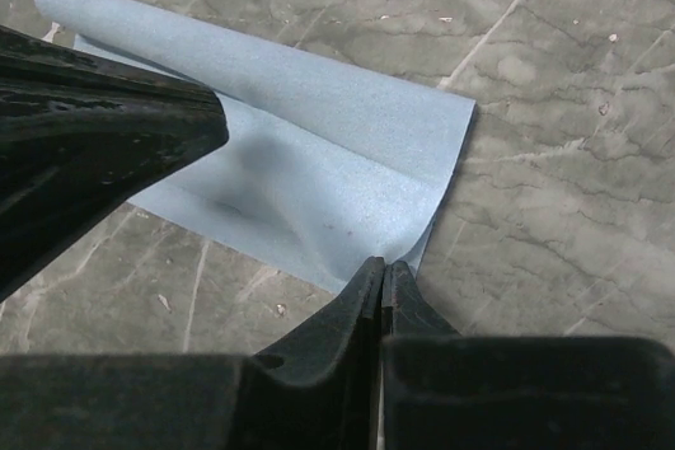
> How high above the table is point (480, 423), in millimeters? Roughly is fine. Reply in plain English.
It's 112mm up.
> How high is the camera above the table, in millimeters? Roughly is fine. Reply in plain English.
It's 144mm up.
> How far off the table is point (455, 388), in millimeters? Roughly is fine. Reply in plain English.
It's 111mm up.
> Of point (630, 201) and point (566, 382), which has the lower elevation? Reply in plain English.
Point (630, 201) is lower.
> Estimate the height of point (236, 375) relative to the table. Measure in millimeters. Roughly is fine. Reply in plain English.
It's 115mm up.
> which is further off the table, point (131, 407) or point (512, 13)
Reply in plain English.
It's point (131, 407).
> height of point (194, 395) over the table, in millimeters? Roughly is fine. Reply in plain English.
It's 117mm up.
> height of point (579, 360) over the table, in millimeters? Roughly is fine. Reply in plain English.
It's 107mm up.
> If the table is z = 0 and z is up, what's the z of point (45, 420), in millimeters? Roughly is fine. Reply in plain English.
Its height is 121mm.
